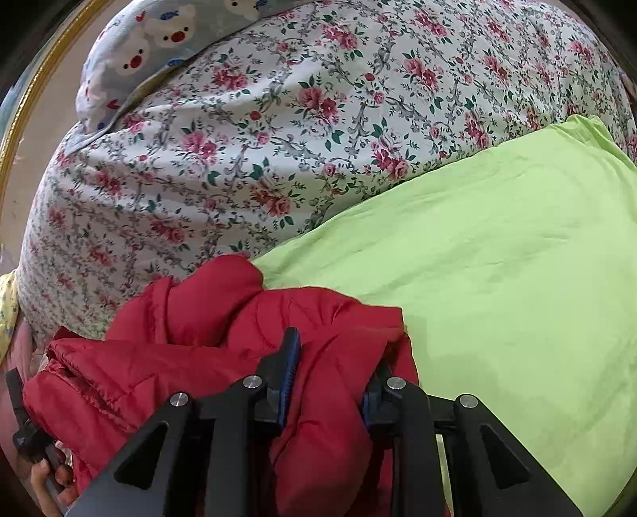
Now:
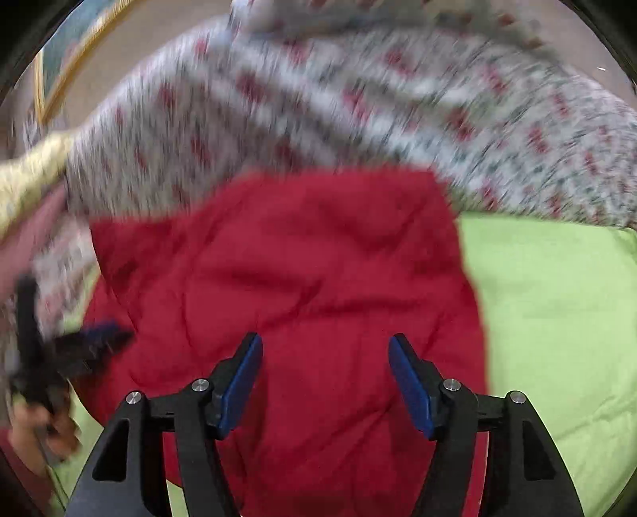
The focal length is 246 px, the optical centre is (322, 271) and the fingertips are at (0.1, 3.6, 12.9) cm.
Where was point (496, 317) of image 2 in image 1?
[425, 308]
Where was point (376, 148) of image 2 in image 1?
[233, 179]
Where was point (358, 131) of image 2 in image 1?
[208, 173]
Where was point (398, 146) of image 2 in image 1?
[256, 165]
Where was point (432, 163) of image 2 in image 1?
[300, 162]
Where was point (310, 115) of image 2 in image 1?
[162, 182]
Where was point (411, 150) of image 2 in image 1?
[270, 161]
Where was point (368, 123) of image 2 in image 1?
[217, 159]
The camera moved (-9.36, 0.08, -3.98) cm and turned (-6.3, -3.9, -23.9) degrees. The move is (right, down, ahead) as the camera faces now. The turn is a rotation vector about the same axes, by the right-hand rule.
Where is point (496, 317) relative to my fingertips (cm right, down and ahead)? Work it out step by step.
In image 1: (425, 308)
Lens distortion: too large to triangulate
Depth ≈ 20.2 cm
Right of the camera ≈ 17.7 cm
Down from the camera ≈ 4.7 cm
From the fingertips = (right, down, depth) - fingertips = (17.7, 4.7, 20.2) - (0.1, 3.6, 12.9) = (17.6, 1.1, 7.3) cm
Between the fingers? no
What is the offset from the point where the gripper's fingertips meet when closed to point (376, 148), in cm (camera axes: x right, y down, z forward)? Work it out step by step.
In image 1: (233, 179)
Lens distortion: too large to triangulate
Depth ≈ 27.4 cm
Right of the camera ≈ 6.8 cm
Down from the camera ≈ -15.5 cm
From the fingertips = (right, down, depth) - fingertips = (6.8, -15.5, 27.4) - (0.1, 3.6, 12.9) = (6.7, -19.1, 14.5) cm
Between the fingers? no
